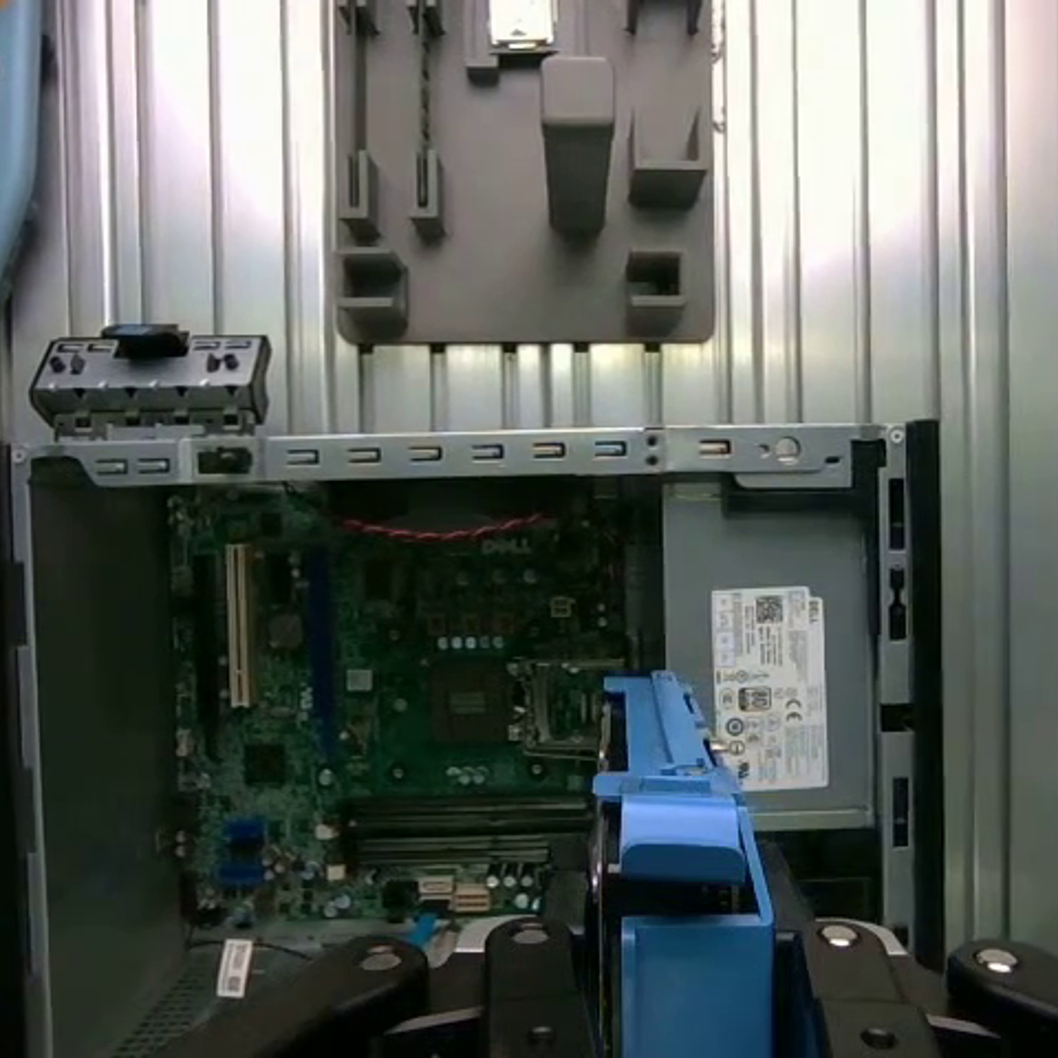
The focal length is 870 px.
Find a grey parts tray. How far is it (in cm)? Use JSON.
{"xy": [521, 197], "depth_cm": 47.5}
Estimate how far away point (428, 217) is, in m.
0.450
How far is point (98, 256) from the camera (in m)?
0.478
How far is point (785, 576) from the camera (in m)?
0.332
